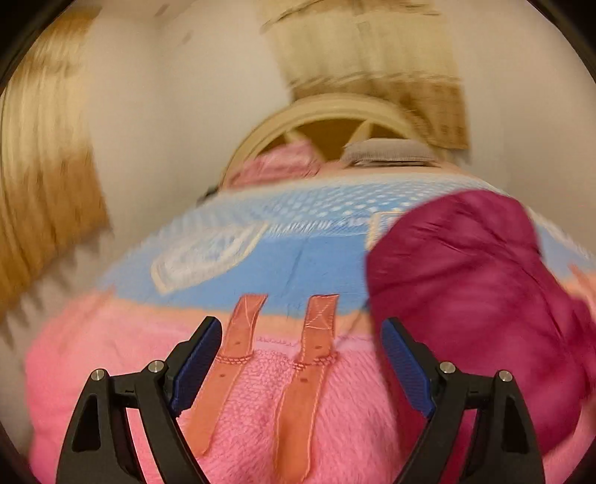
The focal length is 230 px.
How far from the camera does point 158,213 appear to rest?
167.5 cm

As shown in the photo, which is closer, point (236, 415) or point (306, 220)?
point (236, 415)

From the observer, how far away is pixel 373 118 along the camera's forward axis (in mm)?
1353

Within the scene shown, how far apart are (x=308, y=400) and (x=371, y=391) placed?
0.197ft

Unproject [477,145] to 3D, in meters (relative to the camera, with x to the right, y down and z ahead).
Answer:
(1.404, -0.855, 1.236)

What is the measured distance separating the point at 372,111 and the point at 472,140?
83.9cm

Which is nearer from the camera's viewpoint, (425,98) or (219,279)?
(219,279)

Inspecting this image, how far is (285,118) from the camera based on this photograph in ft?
4.890

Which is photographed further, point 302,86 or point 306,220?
point 302,86

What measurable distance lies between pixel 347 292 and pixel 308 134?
59.20 inches

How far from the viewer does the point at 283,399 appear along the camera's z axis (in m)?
0.191

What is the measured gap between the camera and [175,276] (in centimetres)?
44.7

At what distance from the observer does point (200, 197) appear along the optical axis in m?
1.988

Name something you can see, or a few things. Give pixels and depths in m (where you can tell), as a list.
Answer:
- magenta puffer jacket [473, 298]
- pink pillow [275, 164]: 1.268 m
- cream arched headboard [335, 115]: 1.404 m
- striped pillow [387, 152]: 1.200 m

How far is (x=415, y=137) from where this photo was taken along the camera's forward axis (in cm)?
133.7

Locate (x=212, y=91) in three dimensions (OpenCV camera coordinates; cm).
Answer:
(-72.4, -138.5, 149.8)

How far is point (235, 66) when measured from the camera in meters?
1.356

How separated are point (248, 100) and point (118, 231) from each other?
1.397 meters
